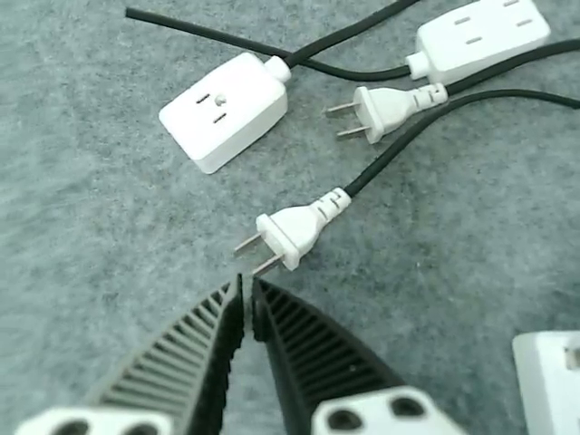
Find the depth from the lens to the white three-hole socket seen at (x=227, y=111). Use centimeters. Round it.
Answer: 15 centimeters.
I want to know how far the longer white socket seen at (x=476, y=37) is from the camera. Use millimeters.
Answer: 158 millimeters.
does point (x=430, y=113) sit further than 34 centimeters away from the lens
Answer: No.
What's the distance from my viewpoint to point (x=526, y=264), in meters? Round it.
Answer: 0.15 meters.
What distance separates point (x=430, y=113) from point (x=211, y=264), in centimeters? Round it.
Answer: 10 centimeters.
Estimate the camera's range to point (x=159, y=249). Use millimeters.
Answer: 151 millimeters.
